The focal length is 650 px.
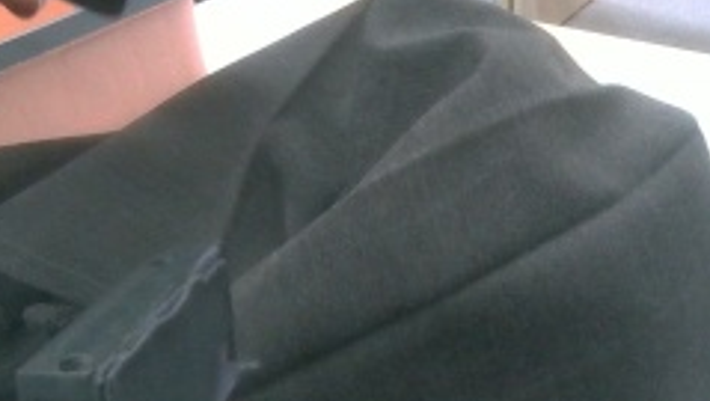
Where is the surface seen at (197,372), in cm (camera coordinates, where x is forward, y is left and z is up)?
(8.5, 2.0, -2.2)

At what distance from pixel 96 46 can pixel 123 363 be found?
1.342 ft

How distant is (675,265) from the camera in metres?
0.160

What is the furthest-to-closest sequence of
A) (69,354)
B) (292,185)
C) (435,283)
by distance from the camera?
1. (292,185)
2. (435,283)
3. (69,354)

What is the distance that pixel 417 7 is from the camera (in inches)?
8.18

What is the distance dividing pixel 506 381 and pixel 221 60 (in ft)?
1.505

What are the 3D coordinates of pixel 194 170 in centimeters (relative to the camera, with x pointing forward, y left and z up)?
(24.2, 5.7, 1.0)

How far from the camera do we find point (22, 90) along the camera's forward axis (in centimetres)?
40.8

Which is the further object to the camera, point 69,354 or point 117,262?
point 117,262

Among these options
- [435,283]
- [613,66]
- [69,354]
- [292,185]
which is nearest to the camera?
[69,354]

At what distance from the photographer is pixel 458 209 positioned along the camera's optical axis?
15.1cm

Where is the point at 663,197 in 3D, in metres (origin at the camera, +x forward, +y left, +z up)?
(0.162, -0.081, 0.001)

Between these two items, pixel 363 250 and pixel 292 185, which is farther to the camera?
pixel 292 185

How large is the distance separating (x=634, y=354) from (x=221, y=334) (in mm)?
111

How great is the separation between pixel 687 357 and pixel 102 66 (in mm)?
396

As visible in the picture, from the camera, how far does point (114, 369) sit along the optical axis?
0.066 m

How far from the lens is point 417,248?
0.486 ft

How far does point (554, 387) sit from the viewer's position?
0.151 m

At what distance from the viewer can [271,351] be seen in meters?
0.148

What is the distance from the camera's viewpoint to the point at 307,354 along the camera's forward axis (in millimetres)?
147

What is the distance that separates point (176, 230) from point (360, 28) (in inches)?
3.73

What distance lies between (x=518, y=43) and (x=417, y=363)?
0.309 feet
